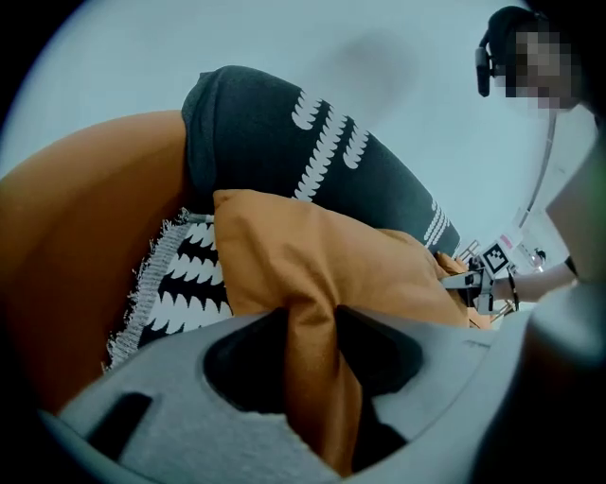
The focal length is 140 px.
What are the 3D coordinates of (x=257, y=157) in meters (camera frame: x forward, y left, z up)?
(0.233, 0.091, 0.150)

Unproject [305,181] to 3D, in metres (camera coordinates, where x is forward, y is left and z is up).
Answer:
(0.283, 0.002, 0.118)

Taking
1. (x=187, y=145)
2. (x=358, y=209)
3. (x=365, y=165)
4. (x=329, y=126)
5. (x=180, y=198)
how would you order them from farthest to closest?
(x=358, y=209), (x=365, y=165), (x=329, y=126), (x=180, y=198), (x=187, y=145)

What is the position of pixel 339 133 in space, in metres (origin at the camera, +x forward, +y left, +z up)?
(0.255, -0.069, 0.221)

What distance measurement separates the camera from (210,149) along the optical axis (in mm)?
191

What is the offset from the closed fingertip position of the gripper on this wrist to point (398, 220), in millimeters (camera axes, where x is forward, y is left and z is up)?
(308, -292, 113)

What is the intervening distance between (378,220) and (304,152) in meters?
0.278

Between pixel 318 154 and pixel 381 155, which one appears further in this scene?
pixel 381 155

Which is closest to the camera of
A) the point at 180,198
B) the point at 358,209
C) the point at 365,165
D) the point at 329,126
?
the point at 180,198

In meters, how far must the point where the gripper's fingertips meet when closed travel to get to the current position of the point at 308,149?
0.270

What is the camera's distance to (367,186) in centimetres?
33.0

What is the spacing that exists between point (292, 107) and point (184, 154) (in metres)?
0.204

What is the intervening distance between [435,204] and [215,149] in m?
0.745

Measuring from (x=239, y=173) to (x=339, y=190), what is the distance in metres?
0.215

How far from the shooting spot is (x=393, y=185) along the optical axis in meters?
0.353

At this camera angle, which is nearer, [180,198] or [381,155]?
[180,198]

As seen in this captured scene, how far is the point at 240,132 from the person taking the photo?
204mm

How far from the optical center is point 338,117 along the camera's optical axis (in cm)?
24.2

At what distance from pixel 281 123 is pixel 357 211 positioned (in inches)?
10.39

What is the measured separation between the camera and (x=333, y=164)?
0.923 feet

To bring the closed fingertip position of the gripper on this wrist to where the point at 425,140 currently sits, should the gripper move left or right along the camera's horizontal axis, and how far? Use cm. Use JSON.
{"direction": "right", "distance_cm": 38.0}

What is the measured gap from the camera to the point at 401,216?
418 millimetres

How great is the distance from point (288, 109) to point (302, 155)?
94mm

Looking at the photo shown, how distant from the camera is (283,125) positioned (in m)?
0.219

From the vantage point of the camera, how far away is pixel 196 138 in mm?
164

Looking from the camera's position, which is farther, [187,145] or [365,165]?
[365,165]
